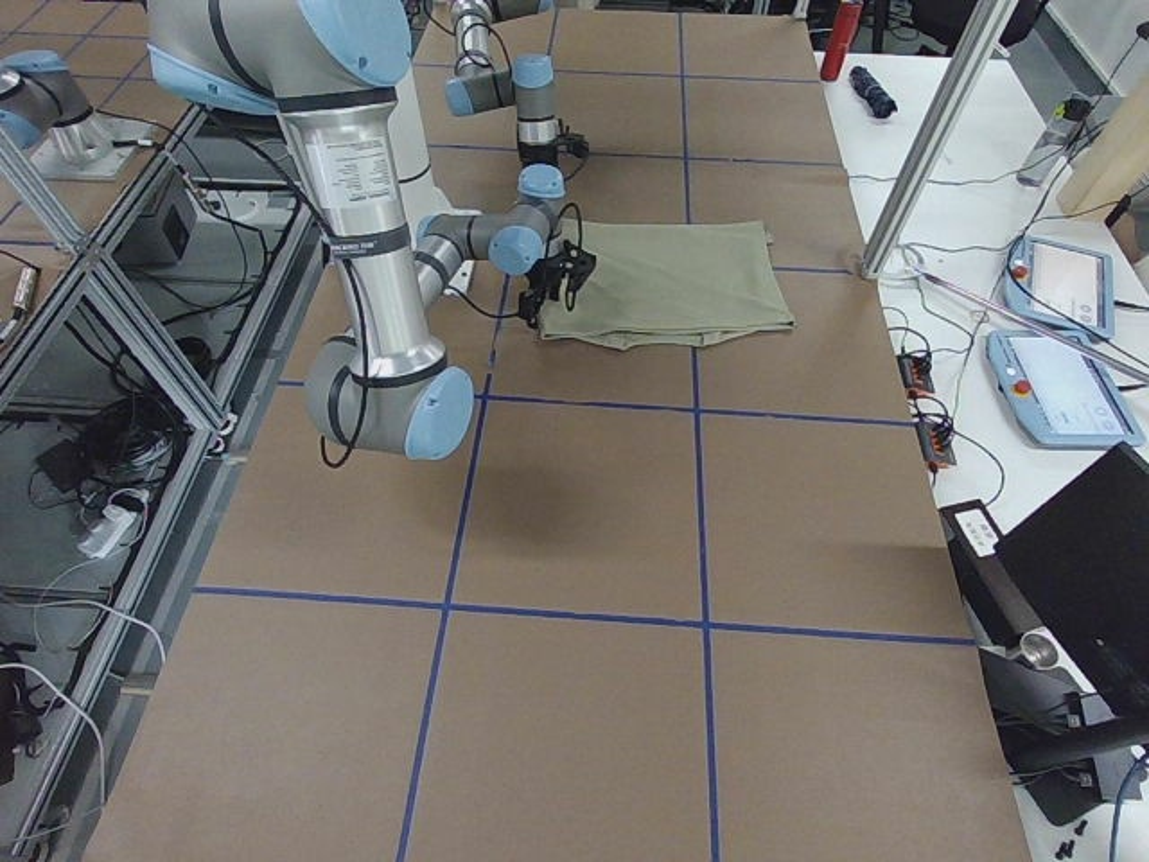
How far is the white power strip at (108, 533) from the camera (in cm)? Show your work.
Actual size ≈ 16.1 cm
Endpoints: (92, 557), (124, 509)
Size in pixels = √((124 − 92)² + (557 − 509)²) = 58 px
Focal length ≈ 660 px
Distance from the camera = focal length × actual size / size in pixels = 660 × 16.1 / 58 = 183.2 cm
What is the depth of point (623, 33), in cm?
208.1
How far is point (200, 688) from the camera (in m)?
0.95
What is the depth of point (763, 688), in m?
0.95
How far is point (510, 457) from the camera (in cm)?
117.8
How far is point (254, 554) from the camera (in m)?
1.07
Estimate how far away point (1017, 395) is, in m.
1.35
